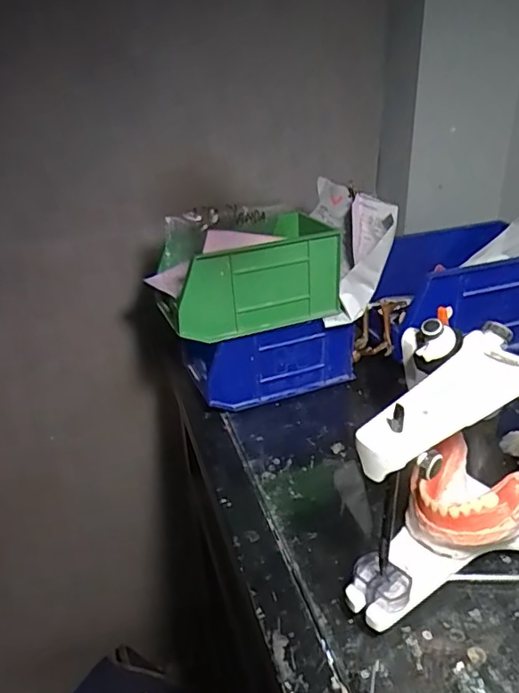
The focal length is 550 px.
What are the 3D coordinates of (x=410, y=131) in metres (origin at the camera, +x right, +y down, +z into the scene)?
(0.185, -0.263, 0.672)

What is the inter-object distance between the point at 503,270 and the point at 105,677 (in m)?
0.883

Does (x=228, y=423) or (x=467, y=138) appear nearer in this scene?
(x=228, y=423)

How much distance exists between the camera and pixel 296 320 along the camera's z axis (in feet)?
1.747

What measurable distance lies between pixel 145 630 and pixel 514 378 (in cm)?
89.9

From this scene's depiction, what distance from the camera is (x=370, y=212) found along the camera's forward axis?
0.514 m

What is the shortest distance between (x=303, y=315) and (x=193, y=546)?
598 millimetres

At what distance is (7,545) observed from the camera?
0.892 m

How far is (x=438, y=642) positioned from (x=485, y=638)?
0.098ft

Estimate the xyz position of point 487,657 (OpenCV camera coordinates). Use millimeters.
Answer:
(138, 188, 331)

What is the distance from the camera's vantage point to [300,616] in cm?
36.2

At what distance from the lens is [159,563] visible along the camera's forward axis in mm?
967

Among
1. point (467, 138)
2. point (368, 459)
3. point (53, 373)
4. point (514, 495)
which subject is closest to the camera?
point (368, 459)

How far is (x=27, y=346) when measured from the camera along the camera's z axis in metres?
0.744

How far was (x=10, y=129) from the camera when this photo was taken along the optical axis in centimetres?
49.5

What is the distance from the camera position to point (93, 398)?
0.824 meters

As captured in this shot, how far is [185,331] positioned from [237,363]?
0.070 meters

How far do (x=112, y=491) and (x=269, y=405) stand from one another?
18.32 inches

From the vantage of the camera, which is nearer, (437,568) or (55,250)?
(437,568)

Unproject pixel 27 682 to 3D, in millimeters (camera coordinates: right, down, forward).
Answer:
(-418, 604, 985)

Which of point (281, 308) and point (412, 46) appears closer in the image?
point (281, 308)

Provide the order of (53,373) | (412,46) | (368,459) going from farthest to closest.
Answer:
(53,373)
(412,46)
(368,459)

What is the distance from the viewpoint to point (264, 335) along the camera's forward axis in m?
0.528
